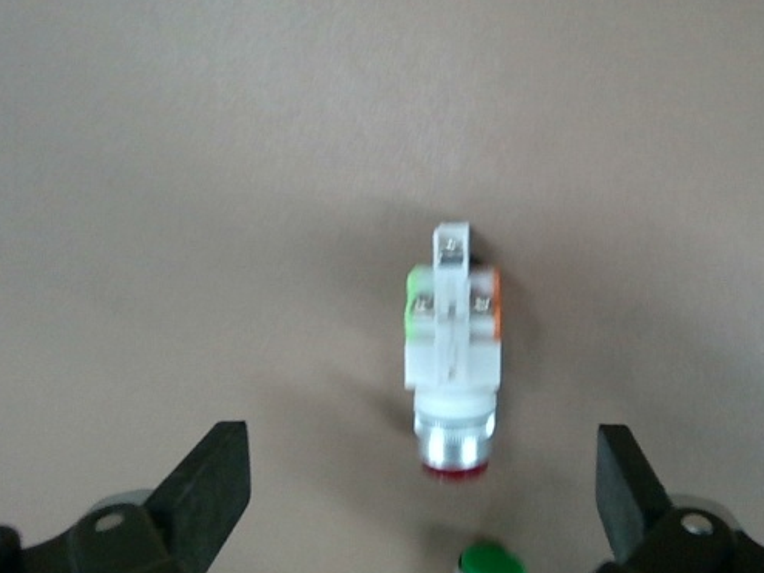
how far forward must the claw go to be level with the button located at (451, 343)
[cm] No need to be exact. 3 centimetres more.
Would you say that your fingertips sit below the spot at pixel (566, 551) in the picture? No.
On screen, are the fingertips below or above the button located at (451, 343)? In the image, the fingertips are below the button located at (451, 343).
